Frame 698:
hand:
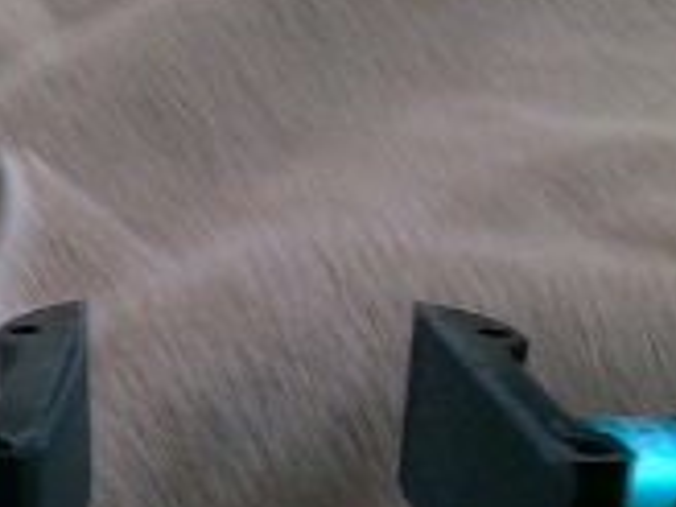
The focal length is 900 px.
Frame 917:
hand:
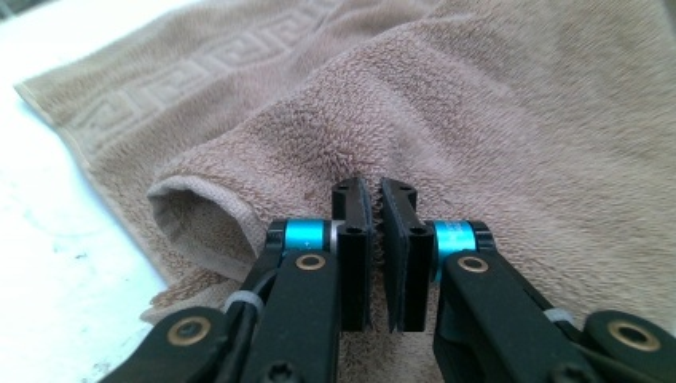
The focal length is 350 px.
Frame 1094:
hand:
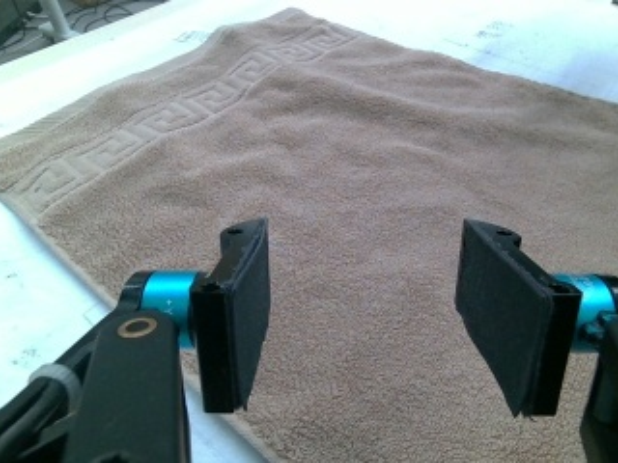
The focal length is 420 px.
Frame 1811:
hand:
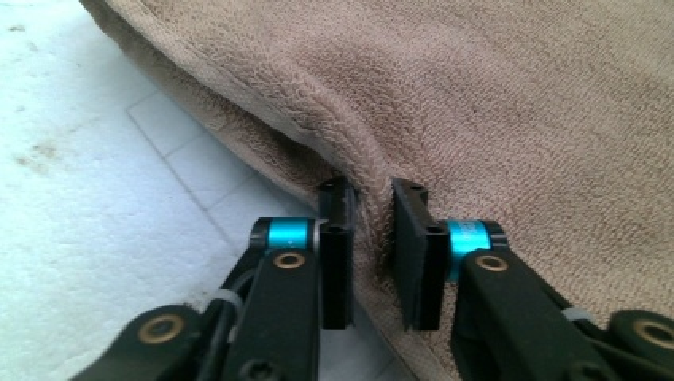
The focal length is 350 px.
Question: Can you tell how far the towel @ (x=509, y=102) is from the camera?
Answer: Roughly 0.120 m.

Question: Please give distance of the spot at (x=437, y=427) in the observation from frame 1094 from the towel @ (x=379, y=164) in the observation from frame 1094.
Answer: Roughly 0.173 m.

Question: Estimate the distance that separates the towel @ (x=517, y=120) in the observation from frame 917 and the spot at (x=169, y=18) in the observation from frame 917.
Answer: Roughly 0.262 m.

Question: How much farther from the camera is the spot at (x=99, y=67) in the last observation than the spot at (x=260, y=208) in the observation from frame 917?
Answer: 0.021 m.

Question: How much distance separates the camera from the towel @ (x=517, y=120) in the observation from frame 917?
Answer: Roughly 0.174 m.

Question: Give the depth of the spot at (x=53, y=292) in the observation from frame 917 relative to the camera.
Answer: Roughly 0.151 m.

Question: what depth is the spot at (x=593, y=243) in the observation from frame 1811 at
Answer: Roughly 0.099 m.

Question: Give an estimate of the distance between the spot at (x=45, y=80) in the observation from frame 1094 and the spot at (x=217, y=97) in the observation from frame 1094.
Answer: Roughly 0.162 m.

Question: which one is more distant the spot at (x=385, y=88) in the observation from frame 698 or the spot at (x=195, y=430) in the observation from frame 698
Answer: The spot at (x=385, y=88) in the observation from frame 698.

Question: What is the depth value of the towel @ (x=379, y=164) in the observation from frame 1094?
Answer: Roughly 0.291 m.

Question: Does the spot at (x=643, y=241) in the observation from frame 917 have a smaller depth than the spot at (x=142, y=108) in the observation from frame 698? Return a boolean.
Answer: True

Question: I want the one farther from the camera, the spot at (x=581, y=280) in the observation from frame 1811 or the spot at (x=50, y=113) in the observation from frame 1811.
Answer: The spot at (x=50, y=113) in the observation from frame 1811.

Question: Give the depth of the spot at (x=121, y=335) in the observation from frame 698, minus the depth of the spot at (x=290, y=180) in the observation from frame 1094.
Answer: -0.118 m.

